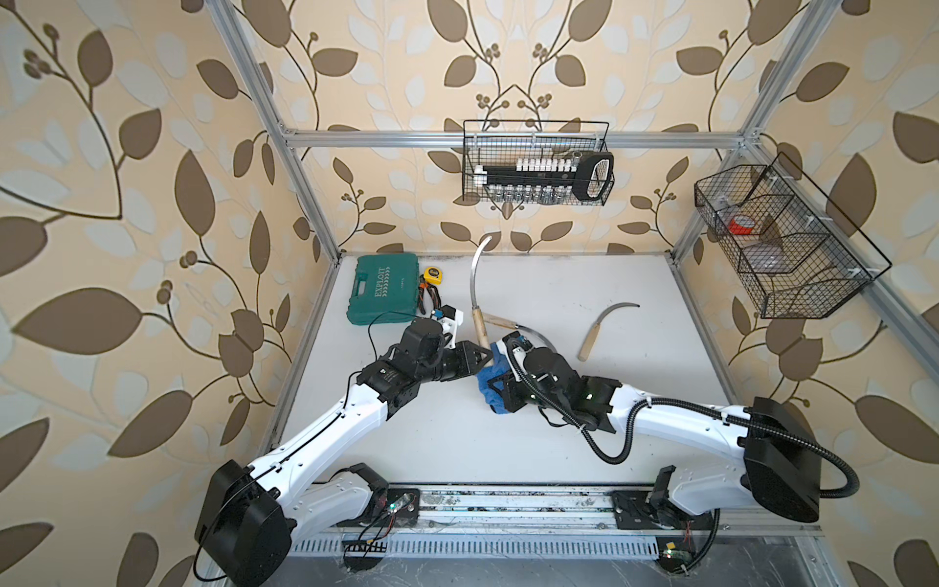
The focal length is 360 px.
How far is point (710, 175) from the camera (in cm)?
84.8
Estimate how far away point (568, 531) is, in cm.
73.1
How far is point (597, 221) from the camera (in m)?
1.163
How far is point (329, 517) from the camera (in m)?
0.557
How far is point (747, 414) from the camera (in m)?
0.455
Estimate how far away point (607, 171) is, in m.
0.849
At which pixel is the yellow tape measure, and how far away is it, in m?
(433, 274), 1.151 m
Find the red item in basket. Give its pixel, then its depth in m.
(734, 228), 0.825 m
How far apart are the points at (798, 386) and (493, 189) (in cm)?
81.6
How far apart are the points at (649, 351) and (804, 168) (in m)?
0.538
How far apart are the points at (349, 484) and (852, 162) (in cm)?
108.8
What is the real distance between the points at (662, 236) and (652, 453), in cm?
70.9
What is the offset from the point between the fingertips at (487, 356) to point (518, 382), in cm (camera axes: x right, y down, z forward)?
5.9, 3.8, -7.4
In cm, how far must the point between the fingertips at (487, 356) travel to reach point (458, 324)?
10.2
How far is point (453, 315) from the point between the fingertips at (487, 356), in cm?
12.1
